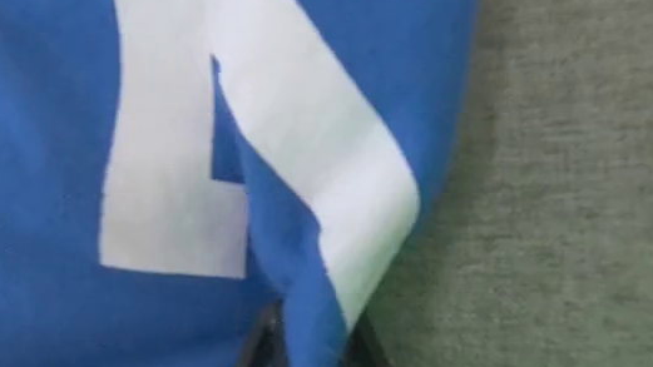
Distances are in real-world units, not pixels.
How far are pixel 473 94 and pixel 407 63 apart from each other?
0.060 feet

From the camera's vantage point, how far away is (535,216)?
9.3cm

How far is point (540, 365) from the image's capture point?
0.090 meters

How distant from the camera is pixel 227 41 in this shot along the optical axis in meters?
0.093

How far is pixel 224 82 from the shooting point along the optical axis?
0.092 metres

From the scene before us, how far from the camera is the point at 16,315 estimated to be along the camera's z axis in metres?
0.087

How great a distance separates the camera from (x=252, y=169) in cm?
8.8

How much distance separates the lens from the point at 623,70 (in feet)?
0.306

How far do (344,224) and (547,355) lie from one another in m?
0.037

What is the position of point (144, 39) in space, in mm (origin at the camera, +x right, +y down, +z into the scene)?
(-28, -22, 97)

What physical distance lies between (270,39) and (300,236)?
2.8cm

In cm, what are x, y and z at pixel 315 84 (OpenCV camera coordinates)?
(-0.2, -1.3, 8.6)

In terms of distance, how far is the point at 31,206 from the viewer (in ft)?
0.300

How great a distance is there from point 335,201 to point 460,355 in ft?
0.107

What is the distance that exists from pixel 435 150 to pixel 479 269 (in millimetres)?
22

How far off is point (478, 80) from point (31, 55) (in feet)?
0.233

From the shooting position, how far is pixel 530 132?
0.313 ft

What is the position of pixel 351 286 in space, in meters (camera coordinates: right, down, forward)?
(0.003, 0.014, 0.080)
